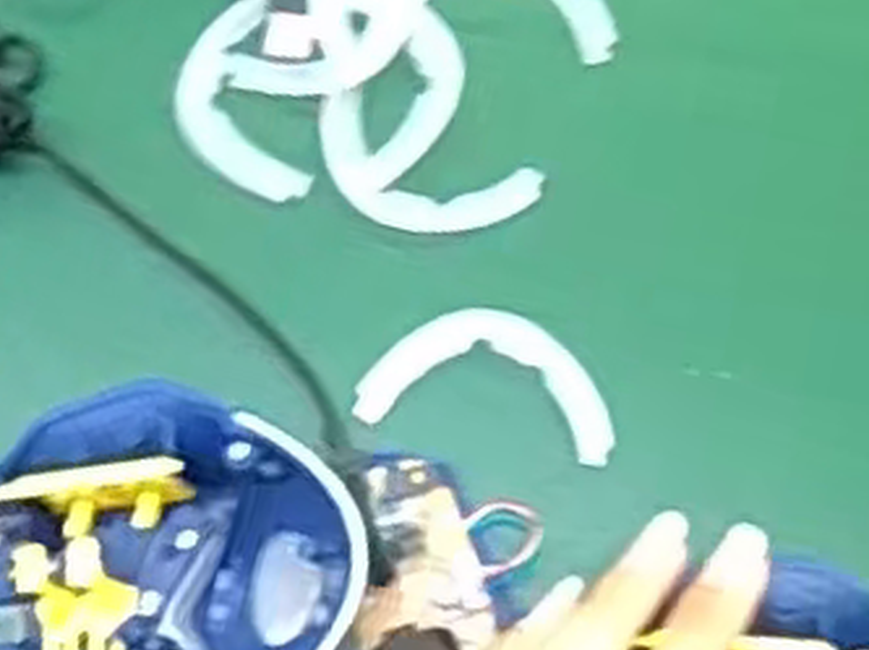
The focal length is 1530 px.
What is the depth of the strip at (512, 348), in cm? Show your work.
Edge pixels: (353, 389), (616, 439)
True size ≈ 6.8 cm
Size in the image = √((616 - 353)² + (439 - 389)²) = 268 px
Depth = focal length × true size / size in the image = 1530 × 6.8 / 268 = 38.8 cm
